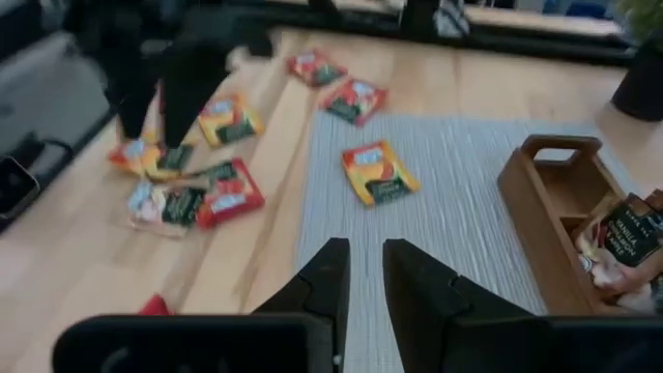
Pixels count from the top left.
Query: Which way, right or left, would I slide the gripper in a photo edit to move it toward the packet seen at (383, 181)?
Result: right
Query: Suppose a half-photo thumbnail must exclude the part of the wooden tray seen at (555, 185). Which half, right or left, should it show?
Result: left
